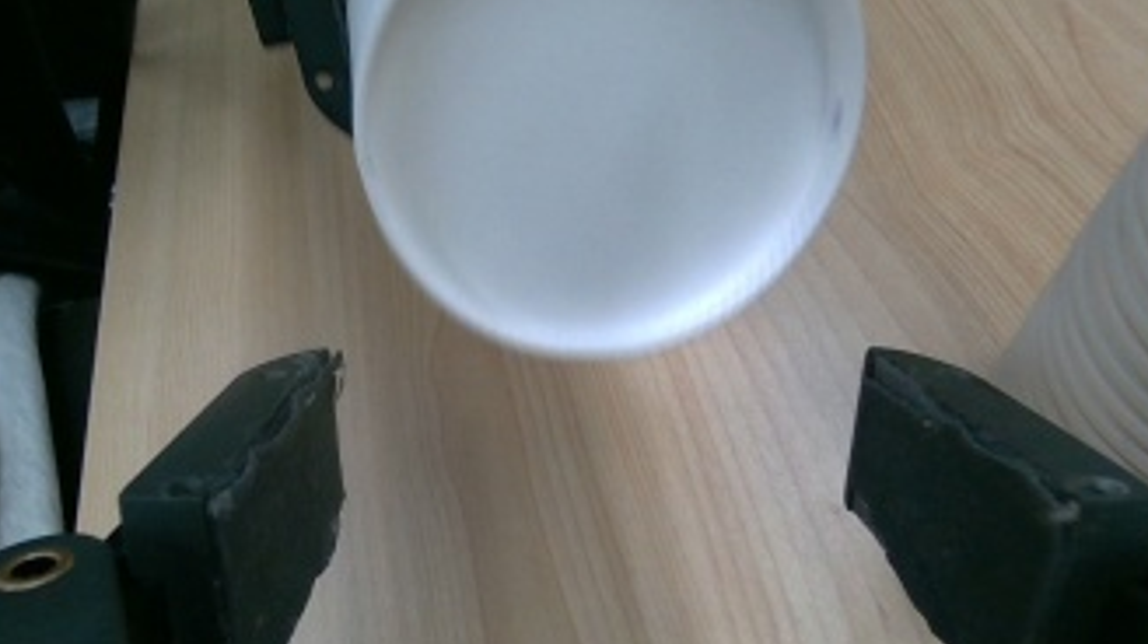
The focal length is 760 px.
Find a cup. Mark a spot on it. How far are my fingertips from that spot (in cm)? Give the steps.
Where the fingertips would meet: at (594, 401), depth ~ 11.2 cm
Cup: at (610, 82), depth ~ 9.7 cm
Forward = object depth - fingertip depth = 9.7 - 11.2 = -1.5 cm
Right of the fingertips ~ 0.1 cm
Down from the fingertips ~ -4.2 cm
Straight-line distance = sqrt(forward**2 + right**2 + down**2) = sqrt((-1.5)**2 + 0.1**2 + (-4.2)**2) = 4.5 cm
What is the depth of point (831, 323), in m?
0.21
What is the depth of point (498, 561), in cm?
19.6
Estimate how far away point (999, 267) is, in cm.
21.2
